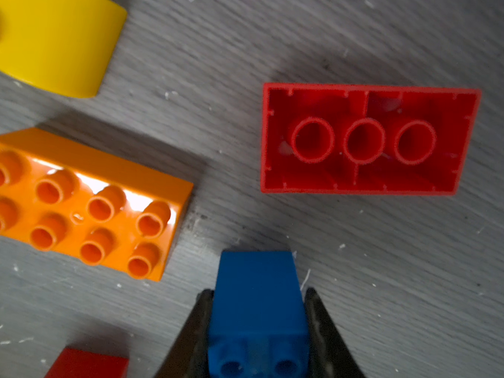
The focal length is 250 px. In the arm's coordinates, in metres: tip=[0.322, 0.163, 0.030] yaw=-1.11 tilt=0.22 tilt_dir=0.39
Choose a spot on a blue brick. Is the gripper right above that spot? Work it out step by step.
Blue brick: at (256, 319)
Going straight down, the gripper lands at: (262, 301)
Error right in the image ~ -0.002 m
Error up in the image ~ 0.005 m, after correcting for the viewing angle (in raw pixels, the point is below the landing spot)
Image right, in the arm's axes = (cos(yaw), sin(yaw)) = (cos(-1.11), sin(-1.11)) = (0.445, -0.896)
Image up, in the arm's axes = (-sin(yaw), cos(yaw)) = (0.896, 0.445)
Move = error right * image right + error up * image up = -0.002 * (0.445, -0.896) + 0.005 * (0.896, 0.445) = (0.004, 0.004) m
Target = tip + move = (0.322, 0.163) + (0.004, 0.004) = (0.326, 0.167) m
Distance to move = sqrt(0.004**2 + 0.004**2) = 0.006 m
Lined up (within 0.02 m)? 0.006 < 0.02, so yes
